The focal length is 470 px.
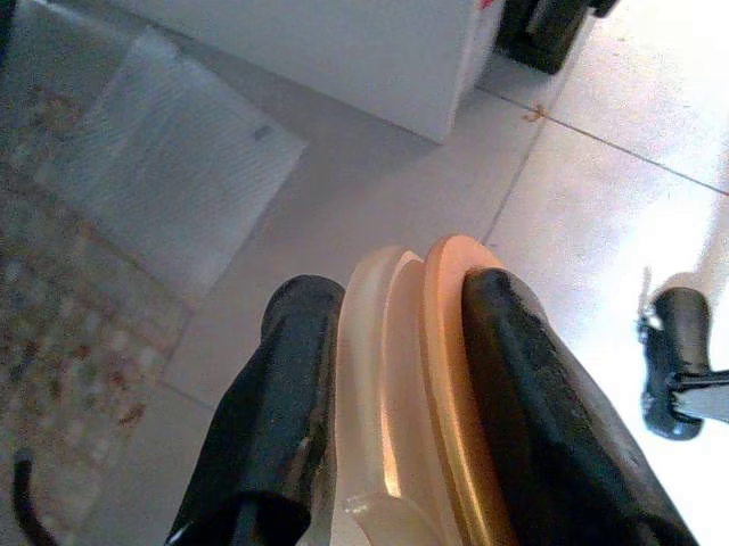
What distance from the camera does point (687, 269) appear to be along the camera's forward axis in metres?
0.602

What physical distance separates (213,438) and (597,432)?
0.162ft

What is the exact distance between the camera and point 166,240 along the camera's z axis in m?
0.687

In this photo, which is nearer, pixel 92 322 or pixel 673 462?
pixel 673 462

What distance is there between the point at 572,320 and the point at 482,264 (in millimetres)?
572

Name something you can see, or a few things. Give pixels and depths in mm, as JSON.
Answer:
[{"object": "orange lid", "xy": [440, 386], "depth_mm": 69}]

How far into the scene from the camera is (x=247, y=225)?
674 millimetres

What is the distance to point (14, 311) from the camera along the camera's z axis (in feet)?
2.366

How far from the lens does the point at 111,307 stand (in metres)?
0.704

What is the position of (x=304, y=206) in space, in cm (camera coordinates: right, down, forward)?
(-9.7, -9.5, 66.3)

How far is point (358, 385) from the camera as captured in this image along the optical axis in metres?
0.071

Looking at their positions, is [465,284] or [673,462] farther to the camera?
[673,462]

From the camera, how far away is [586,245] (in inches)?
24.36

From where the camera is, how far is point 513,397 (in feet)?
0.203

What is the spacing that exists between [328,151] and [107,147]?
0.342m

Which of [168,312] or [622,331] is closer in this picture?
[622,331]

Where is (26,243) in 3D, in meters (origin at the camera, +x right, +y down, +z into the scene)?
(-0.545, -0.044, 0.714)

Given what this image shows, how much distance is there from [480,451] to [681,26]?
2.458 ft
